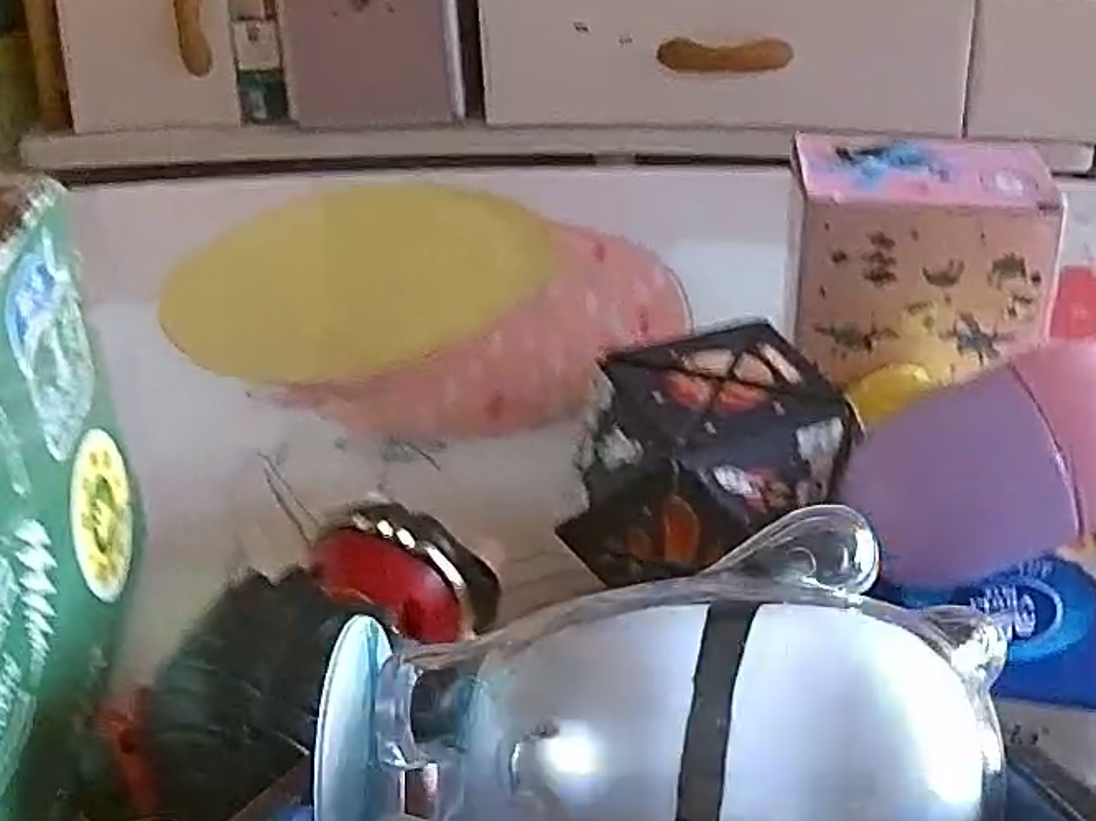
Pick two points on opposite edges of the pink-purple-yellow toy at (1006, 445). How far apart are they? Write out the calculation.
Physical size ≈ 3.7 cm
Opposite edges: (976, 375), (1053, 555)
Size in pixels = √((1053 - 976)² + (555 - 375)²) = 196 px
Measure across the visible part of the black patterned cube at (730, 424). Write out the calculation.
Physical size ≈ 5.3 cm
Opposite edges: (584, 497), (825, 378)
Size in pixels = √((825 - 584)² + (497 - 378)²) = 269 px
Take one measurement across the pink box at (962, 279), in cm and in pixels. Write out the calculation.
Physical size ≈ 6.7 cm
Opposite edges: (796, 276), (1056, 281)
Size in pixels = √((1056 - 796)² + (281 - 276)²) = 260 px
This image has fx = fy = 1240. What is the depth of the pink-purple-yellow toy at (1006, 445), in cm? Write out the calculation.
Depth = focal length × physical size / size in pixels = 1240 × 3.7 / 196 = 23.4 cm
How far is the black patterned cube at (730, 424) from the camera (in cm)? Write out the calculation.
Depth = focal length × physical size / size in pixels = 1240 × 5.3 / 269 = 24.4 cm
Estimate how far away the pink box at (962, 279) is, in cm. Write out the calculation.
Depth = focal length × physical size / size in pixels = 1240 × 6.7 / 260 = 32.0 cm
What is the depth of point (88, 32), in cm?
127.5
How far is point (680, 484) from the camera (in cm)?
23.1
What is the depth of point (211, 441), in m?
0.339
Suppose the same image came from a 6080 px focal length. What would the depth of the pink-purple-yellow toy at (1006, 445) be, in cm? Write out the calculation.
Depth = focal length × physical size / size in pixels = 6080 × 3.7 / 196 = 114.8 cm
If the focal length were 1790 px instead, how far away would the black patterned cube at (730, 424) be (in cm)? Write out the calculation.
Depth = focal length × physical size / size in pixels = 1790 × 5.3 / 269 = 35.3 cm
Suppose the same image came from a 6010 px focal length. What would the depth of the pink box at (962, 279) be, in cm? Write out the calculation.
Depth = focal length × physical size / size in pixels = 6010 × 6.7 / 260 = 154.9 cm
